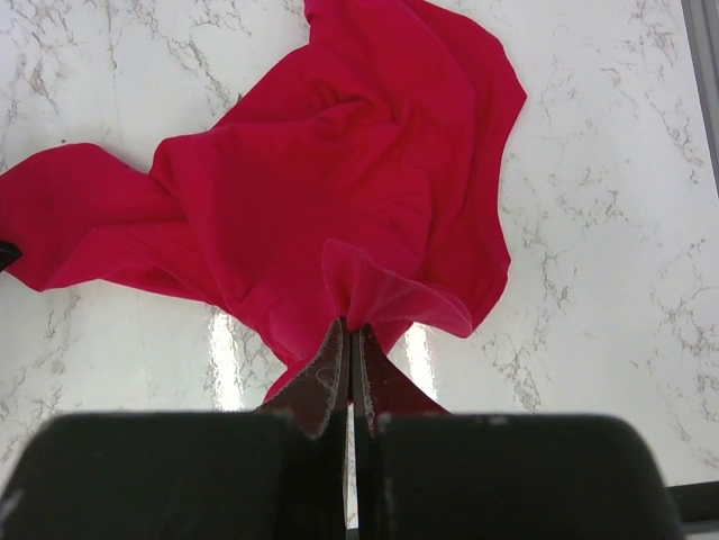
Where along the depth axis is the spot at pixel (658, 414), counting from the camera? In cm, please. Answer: About 36.7 cm
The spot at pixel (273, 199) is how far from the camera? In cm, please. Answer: About 36.1 cm
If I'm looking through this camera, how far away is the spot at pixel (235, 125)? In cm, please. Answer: About 35.6 cm
